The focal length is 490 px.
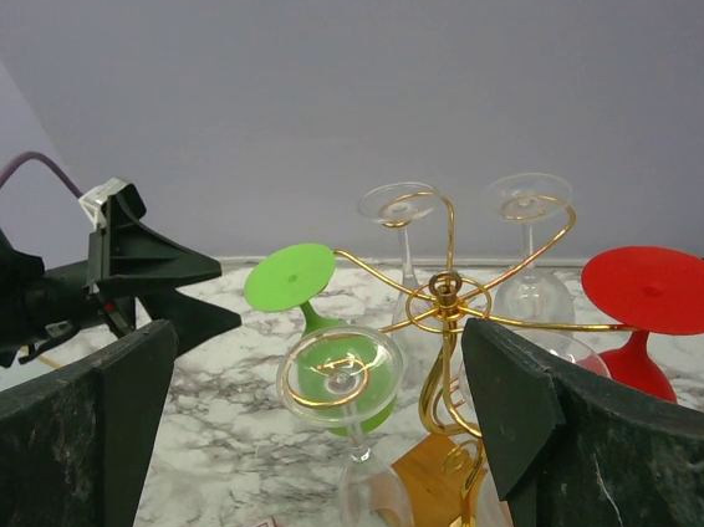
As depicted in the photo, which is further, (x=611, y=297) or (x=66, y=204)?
(x=66, y=204)

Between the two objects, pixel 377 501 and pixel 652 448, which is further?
pixel 377 501

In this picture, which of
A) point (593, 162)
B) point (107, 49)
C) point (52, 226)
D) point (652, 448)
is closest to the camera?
point (652, 448)

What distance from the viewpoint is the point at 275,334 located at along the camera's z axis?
2.696 feet

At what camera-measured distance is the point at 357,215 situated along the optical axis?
90.8cm

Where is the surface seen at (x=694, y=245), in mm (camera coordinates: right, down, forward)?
(541, -28, 778)

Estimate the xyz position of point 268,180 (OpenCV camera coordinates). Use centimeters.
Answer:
(-15.7, -15.4, 91.0)

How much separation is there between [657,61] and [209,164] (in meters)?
0.727

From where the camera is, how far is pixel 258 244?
1018mm

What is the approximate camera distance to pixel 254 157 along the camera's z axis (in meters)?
0.884

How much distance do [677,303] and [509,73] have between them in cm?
51.9

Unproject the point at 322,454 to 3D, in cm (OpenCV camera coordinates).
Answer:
(-3.7, 24.3, 62.0)

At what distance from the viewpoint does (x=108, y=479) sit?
102 mm

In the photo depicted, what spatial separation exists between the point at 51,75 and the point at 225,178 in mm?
368

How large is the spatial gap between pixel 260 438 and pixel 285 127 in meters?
0.500

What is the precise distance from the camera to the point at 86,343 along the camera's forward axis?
35.28 inches

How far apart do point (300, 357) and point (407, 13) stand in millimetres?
569

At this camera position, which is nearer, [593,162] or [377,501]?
[377,501]

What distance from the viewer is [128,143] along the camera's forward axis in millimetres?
938

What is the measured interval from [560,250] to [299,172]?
1.560ft

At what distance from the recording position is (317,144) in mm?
837

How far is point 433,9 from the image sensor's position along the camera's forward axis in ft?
2.176

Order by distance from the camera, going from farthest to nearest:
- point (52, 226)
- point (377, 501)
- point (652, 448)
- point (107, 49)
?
point (52, 226) → point (107, 49) → point (377, 501) → point (652, 448)
